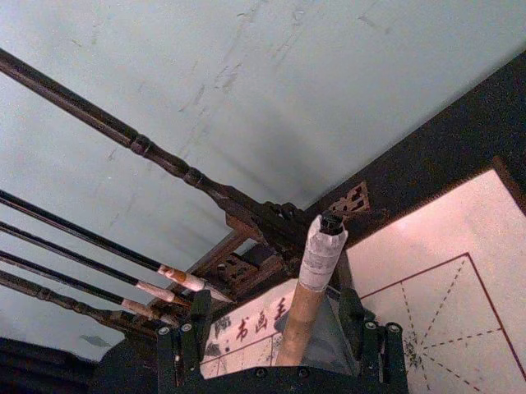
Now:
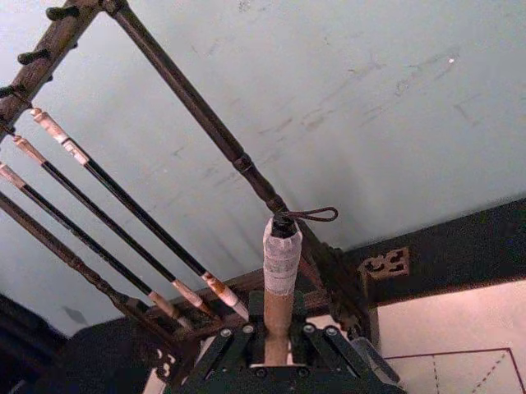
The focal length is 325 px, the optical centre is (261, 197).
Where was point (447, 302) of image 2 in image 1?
[407, 225]
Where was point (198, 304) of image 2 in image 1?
[170, 298]
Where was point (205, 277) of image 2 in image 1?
[161, 271]
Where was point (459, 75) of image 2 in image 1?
out of view
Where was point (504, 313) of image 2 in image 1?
[458, 219]
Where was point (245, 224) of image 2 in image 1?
[207, 207]
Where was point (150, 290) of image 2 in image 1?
[122, 299]
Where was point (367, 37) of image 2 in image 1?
out of view
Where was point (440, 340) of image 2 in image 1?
[406, 264]
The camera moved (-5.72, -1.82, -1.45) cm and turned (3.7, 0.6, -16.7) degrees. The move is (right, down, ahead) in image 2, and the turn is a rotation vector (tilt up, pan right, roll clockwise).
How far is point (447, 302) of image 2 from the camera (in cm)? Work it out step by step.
In image 1: (407, 225)
Lens distortion: small
Without the rotation = (407, 225) rotated by (-3.7, -0.6, 16.7) degrees = (387, 287)
Shift in x = 387 - 447 = -60 px
Pixels from centre = 387 - 261 = 126 px
Depth = (focal length * move right - pixels from centre * move ahead) / shift = (325 * (-5.72) - 126 * (-1.45)) / (-60) = (-1859 - (-182.7)) / (-60) = -1676.3 / (-60) = 27.9 cm
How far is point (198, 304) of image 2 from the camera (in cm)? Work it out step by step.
In image 1: (170, 298)
Lens distortion: small
Without the rotation = (170, 298) rotated by (-3.7, -0.6, 16.7) degrees = (136, 290)
Shift in x = 136 - 198 = -62 px
Pixels from centre = 136 - 261 = -125 px
Depth = (focal length * move right - pixels from centre * move ahead) / shift = (325 * (-5.72) - (-125) * (-1.45)) / (-62) = (-1859 - 181.25) / (-62) = -2040.25 / (-62) = 32.9 cm
